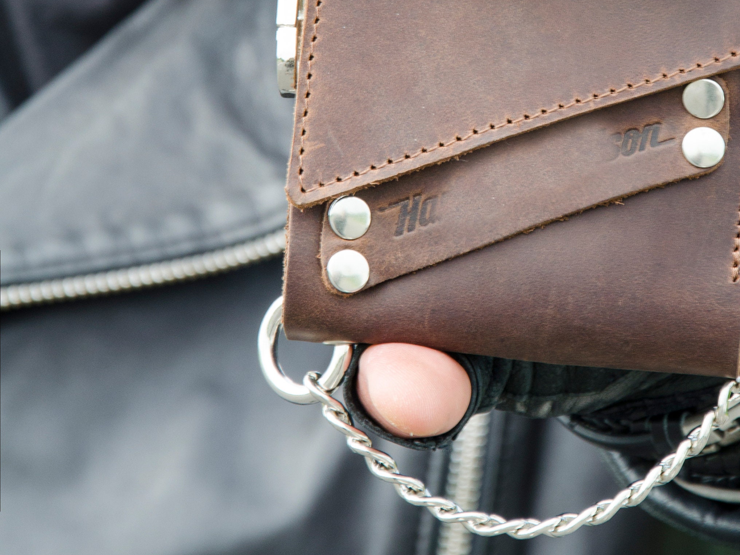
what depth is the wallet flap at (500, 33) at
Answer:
It's 38.6 centimeters away.
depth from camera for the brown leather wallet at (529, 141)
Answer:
I'd say 38.7 centimeters.
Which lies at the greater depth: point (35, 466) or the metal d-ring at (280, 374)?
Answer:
Point (35, 466).
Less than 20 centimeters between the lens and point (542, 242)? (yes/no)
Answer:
No.
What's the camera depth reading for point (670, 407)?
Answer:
It's roughly 43.3 centimeters from the lens.
